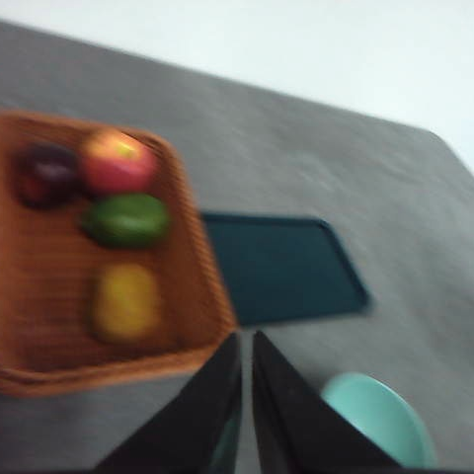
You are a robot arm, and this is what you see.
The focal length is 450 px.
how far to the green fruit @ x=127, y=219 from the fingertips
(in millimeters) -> About 329mm.
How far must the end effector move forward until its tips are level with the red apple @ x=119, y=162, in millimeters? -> About 337mm.
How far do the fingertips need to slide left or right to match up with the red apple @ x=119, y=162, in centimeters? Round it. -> Left by 13cm.
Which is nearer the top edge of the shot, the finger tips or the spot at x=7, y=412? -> The finger tips.
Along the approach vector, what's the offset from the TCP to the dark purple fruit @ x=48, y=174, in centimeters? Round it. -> About 30cm.
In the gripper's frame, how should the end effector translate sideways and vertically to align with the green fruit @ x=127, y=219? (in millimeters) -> Left by 115mm, then down by 63mm.
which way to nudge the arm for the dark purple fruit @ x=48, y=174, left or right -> Left.
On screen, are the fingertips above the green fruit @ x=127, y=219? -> No.
